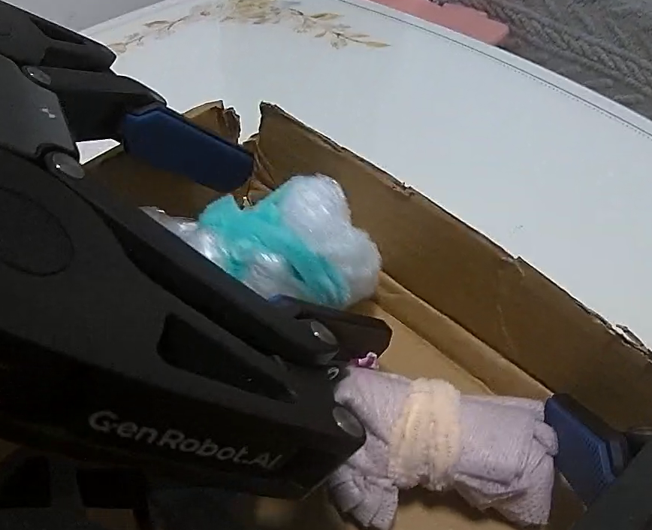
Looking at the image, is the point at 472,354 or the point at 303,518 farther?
the point at 472,354

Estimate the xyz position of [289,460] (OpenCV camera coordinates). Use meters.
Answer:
(-0.007, 0.033, 0.092)

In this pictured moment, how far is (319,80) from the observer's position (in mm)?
331

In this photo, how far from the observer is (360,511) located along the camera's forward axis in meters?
0.14

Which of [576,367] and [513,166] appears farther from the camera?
[513,166]

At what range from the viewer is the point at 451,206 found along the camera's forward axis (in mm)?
245

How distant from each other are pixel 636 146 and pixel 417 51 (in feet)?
0.52

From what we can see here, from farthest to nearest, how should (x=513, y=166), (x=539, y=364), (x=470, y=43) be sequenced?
(x=470, y=43)
(x=513, y=166)
(x=539, y=364)

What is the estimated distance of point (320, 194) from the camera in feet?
0.56

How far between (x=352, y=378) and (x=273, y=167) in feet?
0.35

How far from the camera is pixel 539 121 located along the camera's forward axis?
0.29 m

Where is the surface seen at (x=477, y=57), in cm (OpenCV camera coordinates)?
(9.9, -14.1, 35.0)

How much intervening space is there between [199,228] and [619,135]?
0.24 m

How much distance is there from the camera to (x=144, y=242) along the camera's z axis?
0.304 ft

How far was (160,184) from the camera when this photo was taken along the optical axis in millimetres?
204

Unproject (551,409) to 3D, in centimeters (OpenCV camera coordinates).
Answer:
(5.9, 3.8, 13.6)

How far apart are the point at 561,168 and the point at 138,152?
0.20 m

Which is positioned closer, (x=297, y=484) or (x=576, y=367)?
(x=297, y=484)

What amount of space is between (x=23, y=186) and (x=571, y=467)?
0.12 meters

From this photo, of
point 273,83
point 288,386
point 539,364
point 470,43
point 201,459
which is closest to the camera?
point 201,459

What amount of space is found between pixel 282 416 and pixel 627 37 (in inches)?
38.68

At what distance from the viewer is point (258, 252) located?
0.524 ft

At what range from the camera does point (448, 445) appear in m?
0.14
